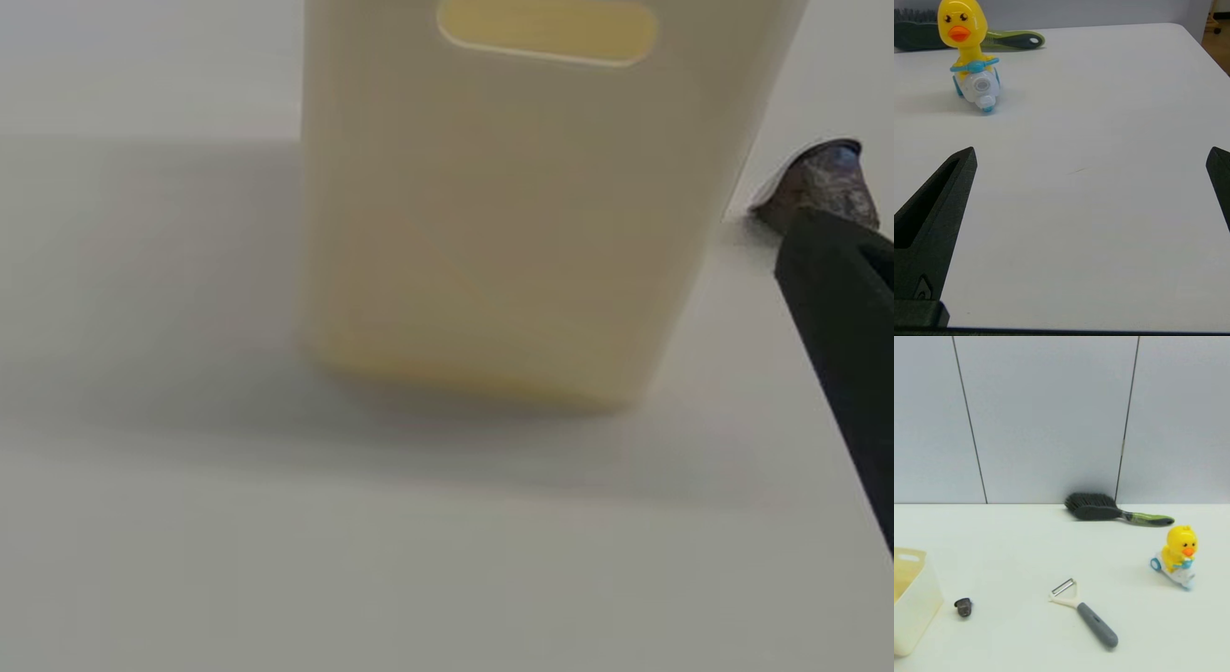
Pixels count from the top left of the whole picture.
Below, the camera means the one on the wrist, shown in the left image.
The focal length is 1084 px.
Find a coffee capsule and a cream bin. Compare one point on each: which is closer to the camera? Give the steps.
Coffee capsule: at (822, 185), depth: about 30.9 cm
Cream bin: at (552, 176), depth: about 22.7 cm
Compare the depths: 22.7 < 30.9
Closer to the camera: cream bin
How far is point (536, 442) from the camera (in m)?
0.256
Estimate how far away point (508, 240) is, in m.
0.240
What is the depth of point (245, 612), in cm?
21.6
